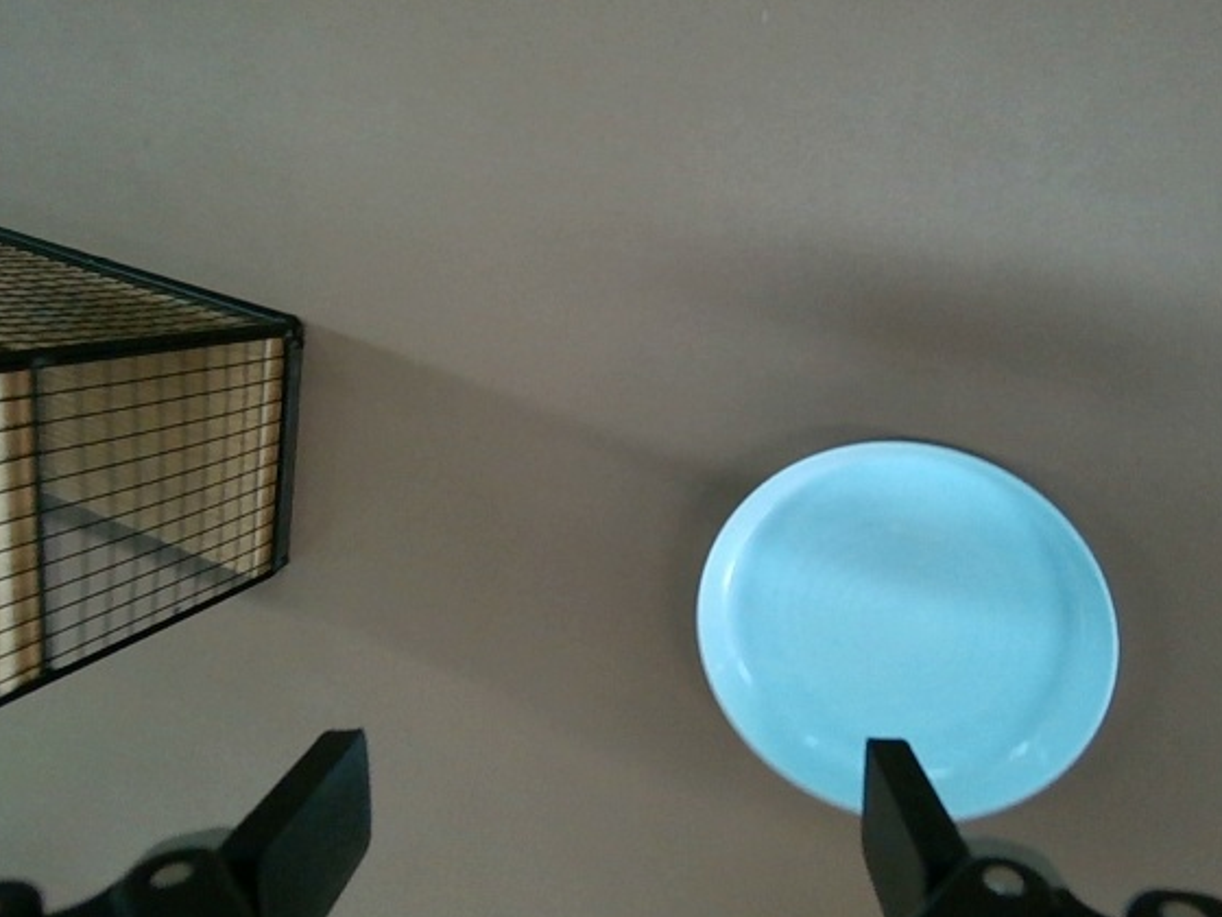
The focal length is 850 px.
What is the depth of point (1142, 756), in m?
0.37
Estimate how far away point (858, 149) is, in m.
0.35
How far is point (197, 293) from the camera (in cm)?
47.4
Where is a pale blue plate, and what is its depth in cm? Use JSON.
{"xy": [895, 590], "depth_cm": 39.1}
